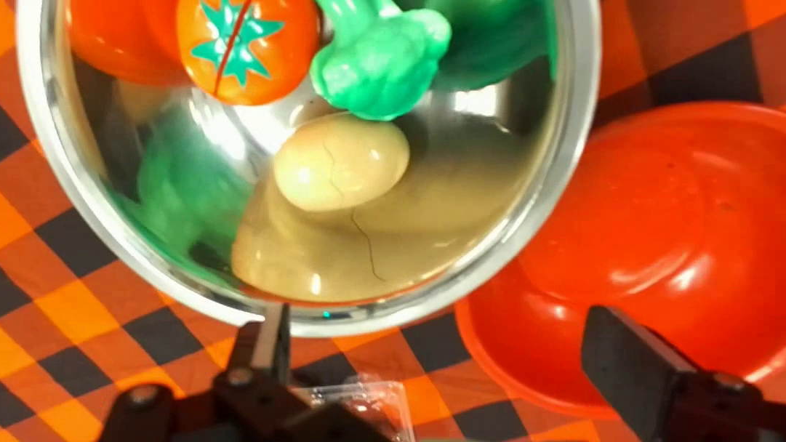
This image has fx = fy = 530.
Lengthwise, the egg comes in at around 64mm.
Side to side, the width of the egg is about 43mm.
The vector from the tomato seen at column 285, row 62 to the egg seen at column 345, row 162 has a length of 48mm.
